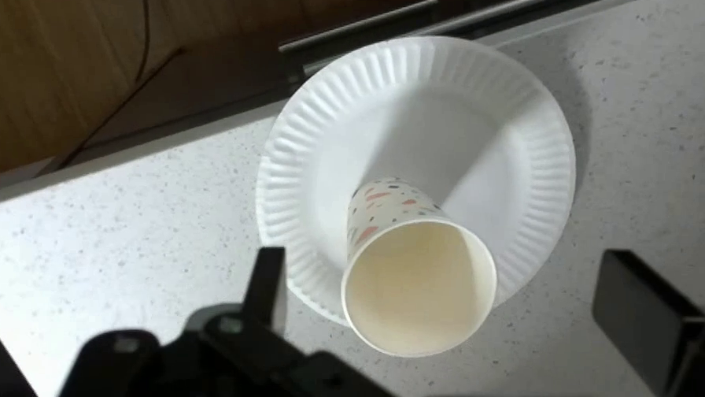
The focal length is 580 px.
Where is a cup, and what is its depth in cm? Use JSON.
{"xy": [420, 266], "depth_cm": 36.2}
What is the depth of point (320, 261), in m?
0.434
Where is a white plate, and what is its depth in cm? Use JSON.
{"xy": [424, 111], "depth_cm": 39.5}
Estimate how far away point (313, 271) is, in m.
0.435
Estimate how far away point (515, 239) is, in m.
0.441
